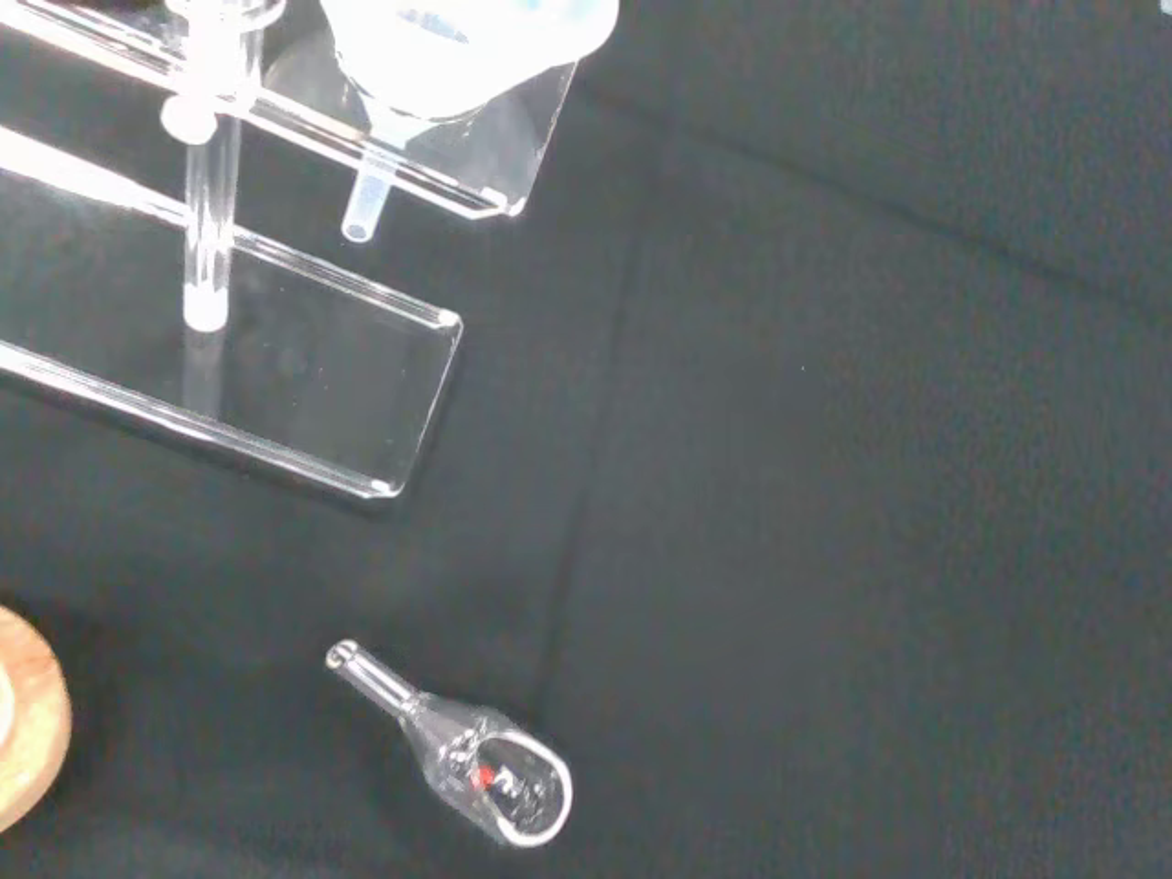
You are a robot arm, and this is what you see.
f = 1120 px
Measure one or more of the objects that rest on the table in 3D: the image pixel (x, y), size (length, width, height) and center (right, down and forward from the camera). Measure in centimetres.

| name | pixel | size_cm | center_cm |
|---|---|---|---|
| clear glass flask | [488, 770] | [10.6, 3.4, 2.0] | [-5.3, 11.4, 41.7] |

